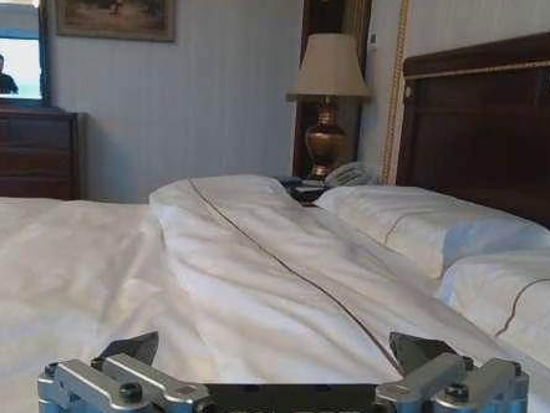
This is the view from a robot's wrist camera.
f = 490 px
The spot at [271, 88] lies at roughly 373 cm from the camera.
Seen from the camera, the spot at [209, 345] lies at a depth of 61 cm.
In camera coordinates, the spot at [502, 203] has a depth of 158 cm.
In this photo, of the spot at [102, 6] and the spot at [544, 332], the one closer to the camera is the spot at [544, 332].
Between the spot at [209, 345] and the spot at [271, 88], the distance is 330 cm.
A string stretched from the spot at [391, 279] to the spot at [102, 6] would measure 327 cm.
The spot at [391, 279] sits 75 cm from the camera.
